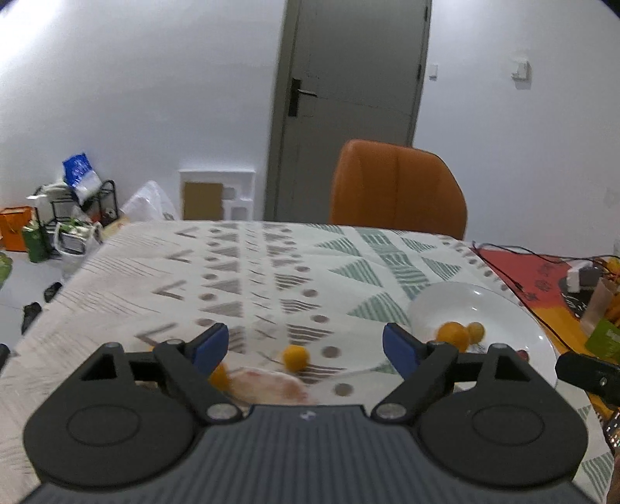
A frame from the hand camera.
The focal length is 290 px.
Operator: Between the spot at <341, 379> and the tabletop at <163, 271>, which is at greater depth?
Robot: tabletop at <163, 271>
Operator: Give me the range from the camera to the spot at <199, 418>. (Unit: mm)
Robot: 57
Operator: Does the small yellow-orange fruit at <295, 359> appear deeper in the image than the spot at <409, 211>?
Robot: no
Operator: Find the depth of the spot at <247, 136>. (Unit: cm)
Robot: 152.2
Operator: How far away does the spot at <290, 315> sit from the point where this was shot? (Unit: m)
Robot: 0.315
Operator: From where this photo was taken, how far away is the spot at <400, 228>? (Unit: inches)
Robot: 33.8
